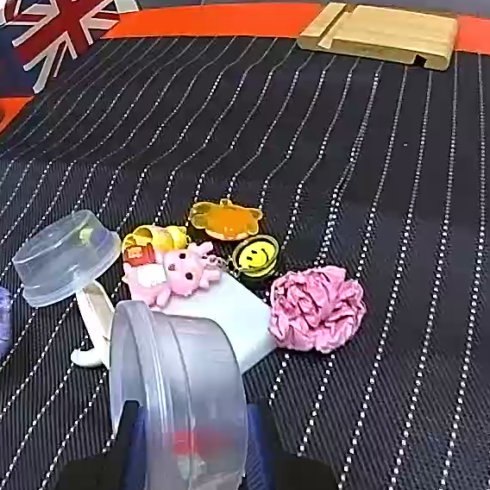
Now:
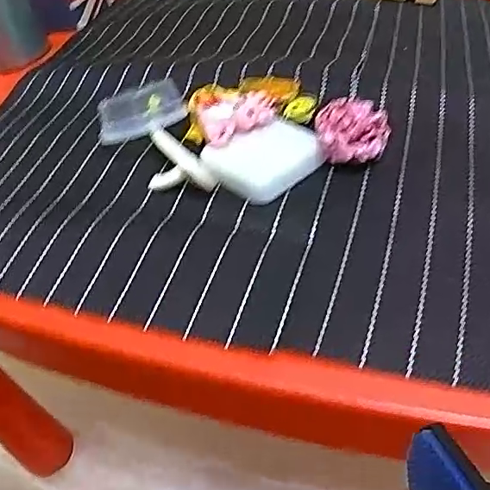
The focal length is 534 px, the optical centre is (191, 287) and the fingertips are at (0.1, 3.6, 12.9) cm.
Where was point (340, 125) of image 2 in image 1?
[299, 308]
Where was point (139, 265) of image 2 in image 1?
[52, 471]
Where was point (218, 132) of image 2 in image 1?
[149, 300]
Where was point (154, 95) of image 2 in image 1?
[86, 228]
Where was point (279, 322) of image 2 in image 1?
out of view
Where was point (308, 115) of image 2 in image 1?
[265, 271]
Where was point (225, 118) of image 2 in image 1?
[158, 284]
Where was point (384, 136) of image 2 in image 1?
[357, 316]
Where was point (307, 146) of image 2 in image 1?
[257, 327]
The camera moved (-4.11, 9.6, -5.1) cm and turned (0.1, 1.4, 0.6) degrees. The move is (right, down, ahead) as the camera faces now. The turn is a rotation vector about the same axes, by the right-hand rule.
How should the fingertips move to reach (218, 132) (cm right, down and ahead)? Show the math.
Match in image 1: (149, 300)
Lens distortion: small
Without the rotation = (149, 300) rotated by (-0.1, -1.4, -0.6) degrees = (136, 301)
Disparity in y = 301 − 132 = 169 px
Pixels from centre = 301 − 287 = 14 px
Depth = (focal length × move down − pixels from centre × move ahead) ÷ disparity = (534 × 9.6 − 14 × (-5.1)) ÷ 169 = (5126.4 − (-71.4)) ÷ 169 = 5197.8 ÷ 169 = 30.8 cm
Right of the camera ≈ 1.6 cm
Down from the camera ≈ -9.2 cm
Offset = (right, down, depth) − fingertips = (1.6, -9.2, 30.8) − (0.1, 3.6, 12.9) = (1.5, -12.8, 17.9) cm
Is that point where the fingertips would close? no
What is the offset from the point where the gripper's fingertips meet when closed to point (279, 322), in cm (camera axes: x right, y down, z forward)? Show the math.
Match in image 1: out of view, so can't triangulate
Depth by eye ≈ 23.2 cm
Right of the camera = (x − centre x) × depth ÷ focal length = (279 − 191) × 23.2 ÷ 534 = 3.8 cm
Down from the camera = (y − centre y) × depth ÷ focal length = (322 − 287) × 23.2 ÷ 534 = 1.5 cm
Offset = (right, down, depth) − fingertips = (3.8, 1.5, 23.2) − (0.1, 3.6, 12.9) = (3.7, -2.1, 10.3) cm
Is that point where the fingertips would close? no
